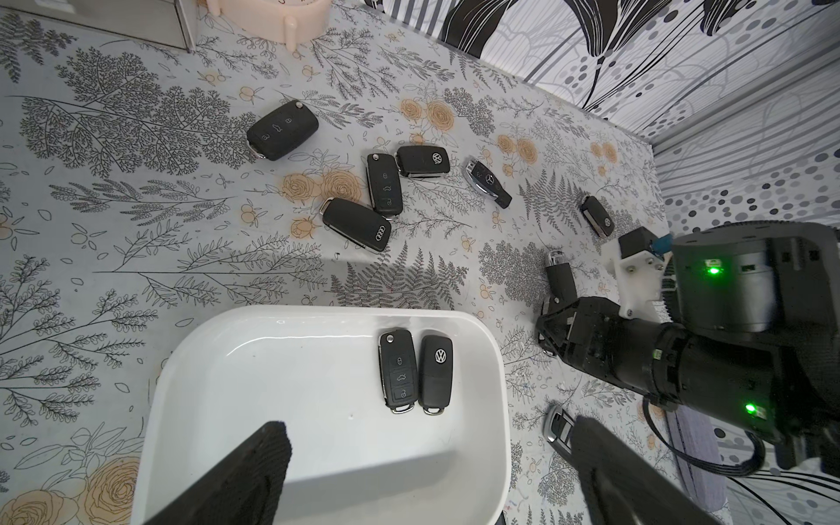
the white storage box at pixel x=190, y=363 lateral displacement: left by 14.7 centimeters
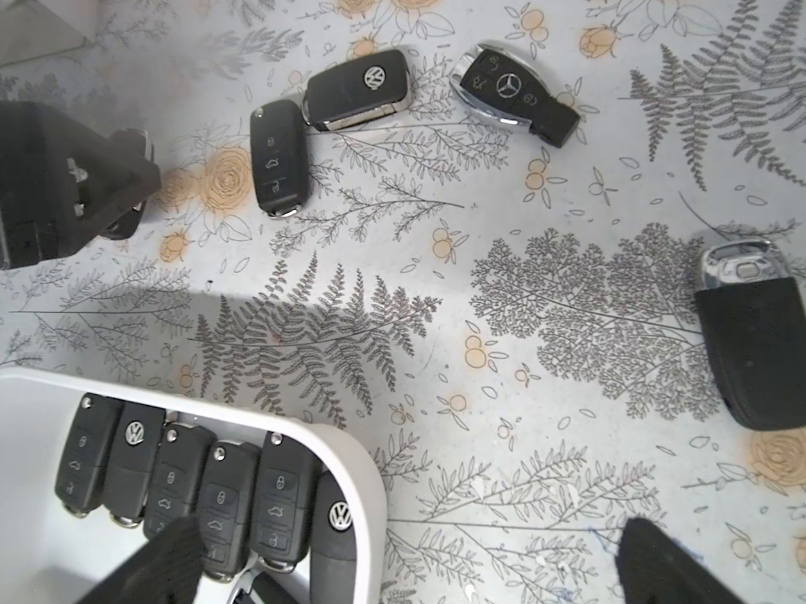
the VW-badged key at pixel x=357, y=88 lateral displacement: left by 3.3 centimeters
